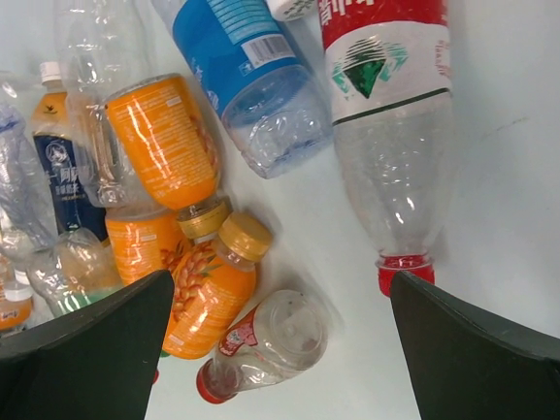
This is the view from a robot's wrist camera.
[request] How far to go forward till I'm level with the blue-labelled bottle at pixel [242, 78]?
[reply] 12.1 centimeters
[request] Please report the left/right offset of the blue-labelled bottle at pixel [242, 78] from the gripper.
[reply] left: 2.2 centimeters
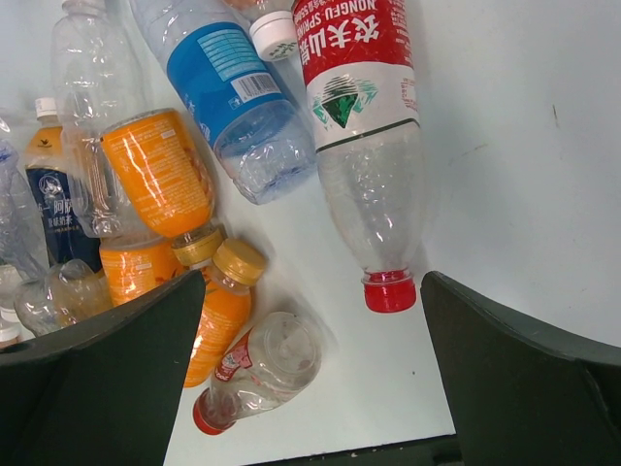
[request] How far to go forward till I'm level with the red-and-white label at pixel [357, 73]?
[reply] 10.4 centimeters
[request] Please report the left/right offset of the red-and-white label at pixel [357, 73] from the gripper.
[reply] right: 2.3 centimeters
